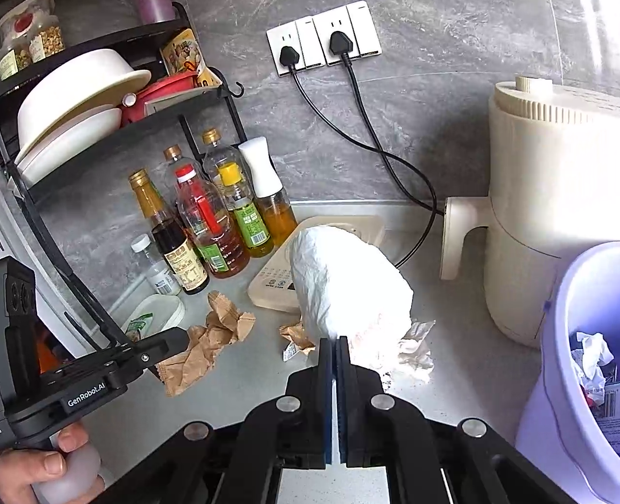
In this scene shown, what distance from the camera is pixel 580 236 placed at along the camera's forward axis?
15.7 cm

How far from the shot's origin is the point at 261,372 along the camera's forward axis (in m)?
0.350

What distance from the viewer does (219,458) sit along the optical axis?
61 mm

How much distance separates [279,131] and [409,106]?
240 mm

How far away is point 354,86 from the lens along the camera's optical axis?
0.393m

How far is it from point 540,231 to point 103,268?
0.652 m

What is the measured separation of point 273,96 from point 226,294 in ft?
1.179

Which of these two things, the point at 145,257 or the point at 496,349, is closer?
the point at 496,349

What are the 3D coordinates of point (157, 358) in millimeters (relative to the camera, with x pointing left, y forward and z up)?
(104, 173, -69)

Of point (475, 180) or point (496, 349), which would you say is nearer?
point (496, 349)

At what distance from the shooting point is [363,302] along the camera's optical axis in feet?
0.459

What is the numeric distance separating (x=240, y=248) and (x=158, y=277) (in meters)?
0.173

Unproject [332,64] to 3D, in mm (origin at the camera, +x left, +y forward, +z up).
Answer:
(-29, 388, 287)

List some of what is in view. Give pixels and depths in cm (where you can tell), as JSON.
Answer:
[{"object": "white paper wrapper", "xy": [349, 290], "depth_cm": 14.1}, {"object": "small brown scrap", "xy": [298, 336]}, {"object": "crumpled white tissue", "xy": [419, 353], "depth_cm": 30.0}, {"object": "lavender trash bin", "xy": [571, 372], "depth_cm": 8.8}]

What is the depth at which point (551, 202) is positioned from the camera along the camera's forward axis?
0.166 m

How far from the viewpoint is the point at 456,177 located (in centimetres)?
41.7

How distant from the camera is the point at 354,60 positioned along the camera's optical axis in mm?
374
